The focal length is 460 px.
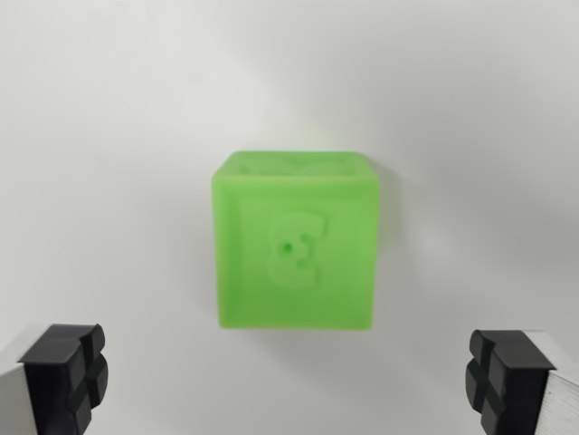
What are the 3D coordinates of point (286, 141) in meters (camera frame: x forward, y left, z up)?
(0.196, 0.004, 0.033)

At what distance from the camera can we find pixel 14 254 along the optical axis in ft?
0.690

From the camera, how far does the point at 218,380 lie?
22.8 centimetres

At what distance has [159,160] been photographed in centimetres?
19.8

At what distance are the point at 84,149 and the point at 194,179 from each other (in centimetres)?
4.8

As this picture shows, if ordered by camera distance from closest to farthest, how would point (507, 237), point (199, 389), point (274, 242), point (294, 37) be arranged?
point (274, 242), point (294, 37), point (507, 237), point (199, 389)

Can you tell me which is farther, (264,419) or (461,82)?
(264,419)

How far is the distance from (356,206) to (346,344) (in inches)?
3.78

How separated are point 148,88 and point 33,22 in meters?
0.050

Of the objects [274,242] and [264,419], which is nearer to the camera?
[274,242]

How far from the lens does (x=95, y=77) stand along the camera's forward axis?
0.189 m

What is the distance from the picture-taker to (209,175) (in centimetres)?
20.0

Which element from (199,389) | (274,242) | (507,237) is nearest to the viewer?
(274,242)

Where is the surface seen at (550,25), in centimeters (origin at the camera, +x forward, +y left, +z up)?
(18.3, -10.1, 7.7)

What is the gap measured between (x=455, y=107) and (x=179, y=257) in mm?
137

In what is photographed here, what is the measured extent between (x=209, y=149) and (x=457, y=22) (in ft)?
0.370

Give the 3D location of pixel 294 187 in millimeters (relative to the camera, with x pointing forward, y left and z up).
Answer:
(150, 1, 10)

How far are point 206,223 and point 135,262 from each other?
38 mm

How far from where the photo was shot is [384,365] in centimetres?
22.5

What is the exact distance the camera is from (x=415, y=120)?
0.194 m

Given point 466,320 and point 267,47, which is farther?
point 466,320

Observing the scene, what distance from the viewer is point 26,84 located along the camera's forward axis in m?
0.190

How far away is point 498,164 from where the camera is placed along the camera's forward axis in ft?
0.651
